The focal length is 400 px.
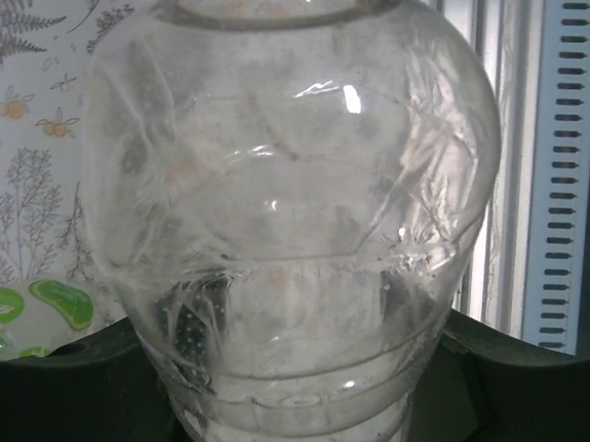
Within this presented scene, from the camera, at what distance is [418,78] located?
12.30 inches

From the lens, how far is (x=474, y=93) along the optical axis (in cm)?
29.9

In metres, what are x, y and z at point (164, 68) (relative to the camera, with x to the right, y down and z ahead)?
(-0.102, -0.120, 0.316)

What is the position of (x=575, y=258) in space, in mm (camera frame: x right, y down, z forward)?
(205, 28, 289)

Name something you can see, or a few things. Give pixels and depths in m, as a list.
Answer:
- colourless bottle [293, 213]: 0.307 m

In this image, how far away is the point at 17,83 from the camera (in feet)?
0.98

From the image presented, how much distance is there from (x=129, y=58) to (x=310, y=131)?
0.15m

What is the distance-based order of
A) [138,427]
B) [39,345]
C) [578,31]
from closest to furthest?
[138,427], [39,345], [578,31]

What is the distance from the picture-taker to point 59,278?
30.5cm

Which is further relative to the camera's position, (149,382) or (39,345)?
(39,345)

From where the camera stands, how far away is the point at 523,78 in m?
0.28

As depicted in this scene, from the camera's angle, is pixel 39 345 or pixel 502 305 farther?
pixel 502 305

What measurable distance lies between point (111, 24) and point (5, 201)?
0.15 metres

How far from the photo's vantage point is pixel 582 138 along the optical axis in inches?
11.19

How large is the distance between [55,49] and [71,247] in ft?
0.48

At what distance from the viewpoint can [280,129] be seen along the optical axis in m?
0.32

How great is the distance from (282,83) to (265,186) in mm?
86

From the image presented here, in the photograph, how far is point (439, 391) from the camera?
82 millimetres
